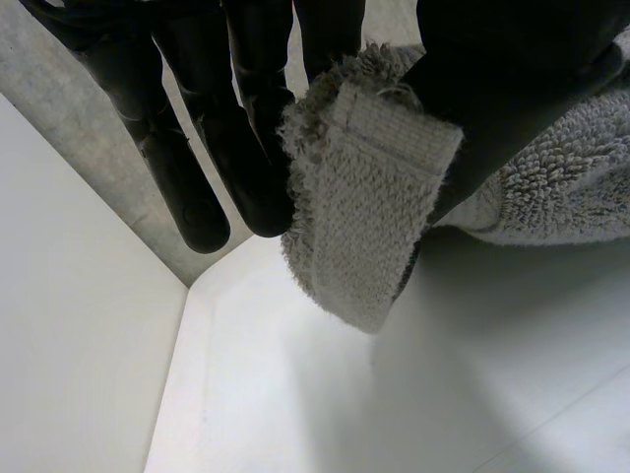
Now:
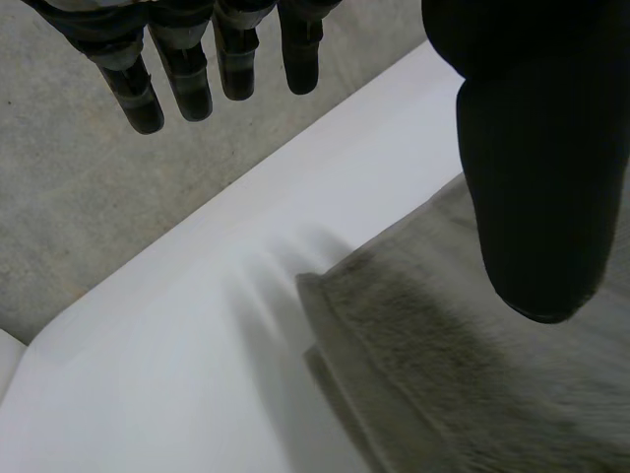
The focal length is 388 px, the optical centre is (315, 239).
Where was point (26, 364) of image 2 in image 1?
[193, 297]
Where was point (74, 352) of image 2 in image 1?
[231, 285]
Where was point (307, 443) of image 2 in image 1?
[411, 302]
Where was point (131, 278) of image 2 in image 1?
[265, 240]
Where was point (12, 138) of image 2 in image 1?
[191, 136]
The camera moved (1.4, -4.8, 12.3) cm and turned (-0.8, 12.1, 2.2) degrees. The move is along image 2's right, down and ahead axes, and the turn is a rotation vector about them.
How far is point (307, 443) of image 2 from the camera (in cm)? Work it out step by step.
Same point in image 1: (411, 302)
Lens distortion: small
Corrected for the turn = (411, 302) rotated by (0.8, -12.1, -2.2) degrees = (329, 293)
Parallax in y = 293 - 443 = -150 px
Pixels from centre = 293 - 239 = 54 px
Depth = (focal length · move down - pixels from centre · move ahead) / parallax = (388 · (-4.8) - 54 · 12.3) / (-150) = (-1862.4 - 664.2) / (-150) = -2526.6 / (-150) = 16.8 cm
